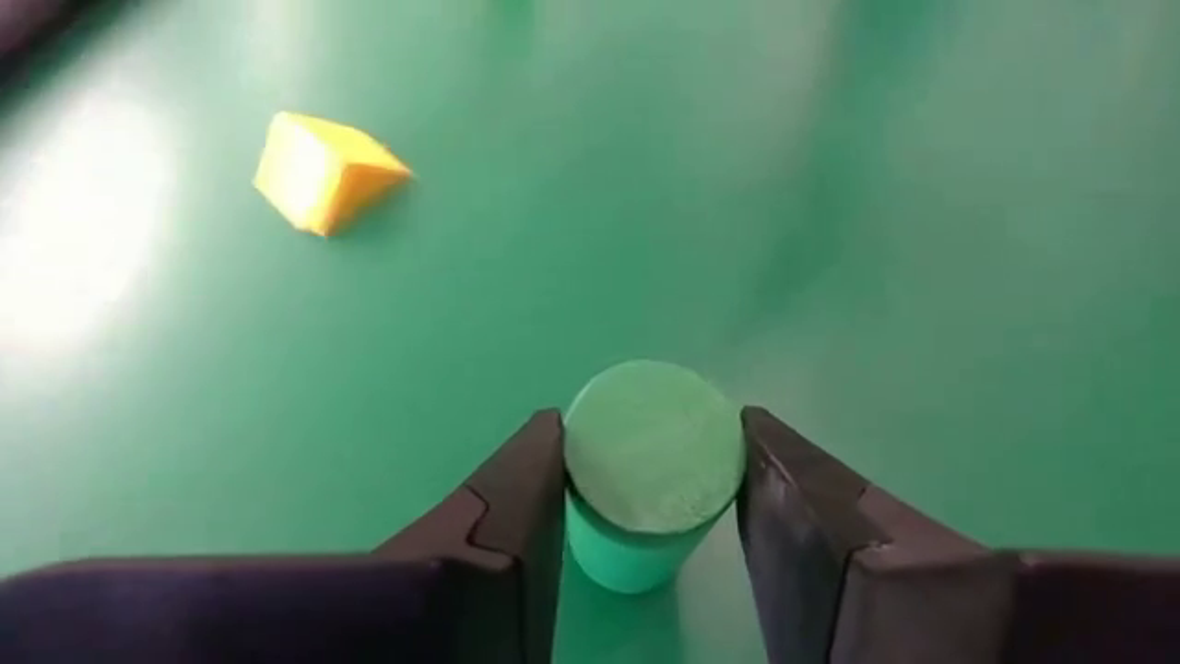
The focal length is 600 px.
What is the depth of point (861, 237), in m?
0.195
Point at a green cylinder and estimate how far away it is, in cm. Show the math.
Pixel: (644, 452)
Endpoints: (571, 478), (742, 474)
Apparent size = √((742 − 571)² + (478 − 474)²) = 171 px
Real size ≈ 2.7 cm
Distance = focal length × real size ÷ apparent size = 600 × 2.7 ÷ 171 = 9.5 cm
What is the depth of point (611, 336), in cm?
18.0
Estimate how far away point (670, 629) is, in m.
0.141
